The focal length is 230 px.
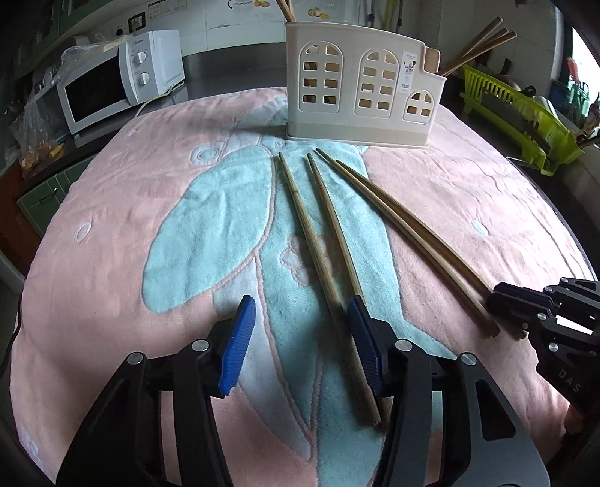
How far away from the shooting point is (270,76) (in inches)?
24.54

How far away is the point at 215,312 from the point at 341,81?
240mm

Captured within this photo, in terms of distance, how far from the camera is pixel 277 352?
0.114 metres

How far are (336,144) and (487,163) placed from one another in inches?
10.21

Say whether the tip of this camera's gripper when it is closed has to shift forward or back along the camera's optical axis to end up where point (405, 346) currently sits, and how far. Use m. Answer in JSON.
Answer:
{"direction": "back", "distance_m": 0.057}

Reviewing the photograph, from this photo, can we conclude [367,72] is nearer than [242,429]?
No

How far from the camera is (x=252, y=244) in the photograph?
158mm

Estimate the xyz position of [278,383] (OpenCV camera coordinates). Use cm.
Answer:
(-1.3, 7.3, 10.3)

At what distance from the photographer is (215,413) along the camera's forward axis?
88 millimetres

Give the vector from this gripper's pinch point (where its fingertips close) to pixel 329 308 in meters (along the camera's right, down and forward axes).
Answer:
(0.016, 0.004, 0.001)

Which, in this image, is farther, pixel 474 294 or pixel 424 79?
pixel 424 79

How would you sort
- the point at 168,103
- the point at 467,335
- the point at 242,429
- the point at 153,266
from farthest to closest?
the point at 168,103 → the point at 153,266 → the point at 467,335 → the point at 242,429

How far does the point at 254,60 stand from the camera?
738 mm

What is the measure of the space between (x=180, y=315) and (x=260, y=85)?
628 mm

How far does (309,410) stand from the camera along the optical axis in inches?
3.72

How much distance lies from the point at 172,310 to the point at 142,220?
0.098 meters

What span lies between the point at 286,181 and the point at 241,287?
107 millimetres

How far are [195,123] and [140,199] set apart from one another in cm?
18.6

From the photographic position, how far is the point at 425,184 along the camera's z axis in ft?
0.690

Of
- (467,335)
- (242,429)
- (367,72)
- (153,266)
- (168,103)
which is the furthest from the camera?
(168,103)

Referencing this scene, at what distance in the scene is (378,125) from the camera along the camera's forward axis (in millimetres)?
237

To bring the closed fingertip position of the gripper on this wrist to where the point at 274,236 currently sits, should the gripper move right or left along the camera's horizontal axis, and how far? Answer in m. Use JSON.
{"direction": "left", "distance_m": 0.019}

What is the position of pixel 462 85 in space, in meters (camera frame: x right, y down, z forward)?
(0.671, -0.657, 0.619)

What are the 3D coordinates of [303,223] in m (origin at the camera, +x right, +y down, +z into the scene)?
(0.001, -0.014, 0.169)

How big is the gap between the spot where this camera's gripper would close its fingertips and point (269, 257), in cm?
3.9

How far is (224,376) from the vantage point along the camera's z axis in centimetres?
6.5
